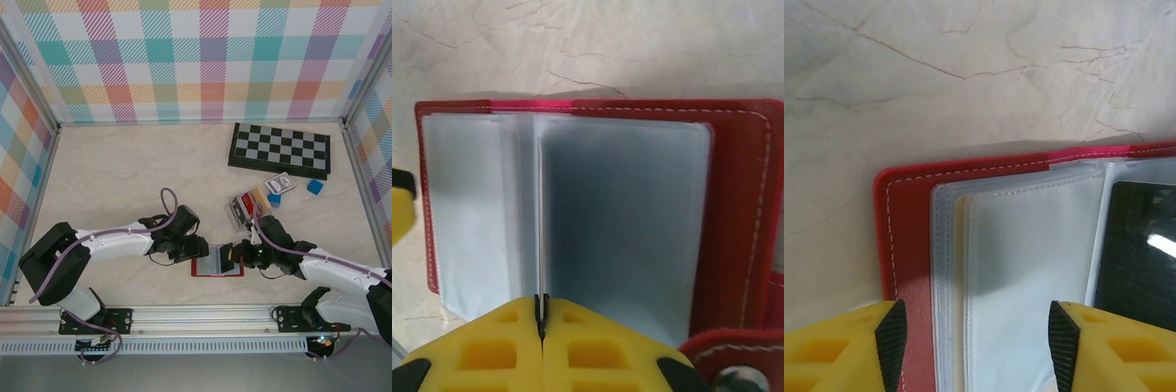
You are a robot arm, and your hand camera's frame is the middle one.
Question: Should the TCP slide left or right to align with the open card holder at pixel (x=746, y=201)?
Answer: right

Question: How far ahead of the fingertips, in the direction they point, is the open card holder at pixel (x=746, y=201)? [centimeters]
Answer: 0.9

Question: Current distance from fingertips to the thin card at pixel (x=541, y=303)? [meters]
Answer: 0.011

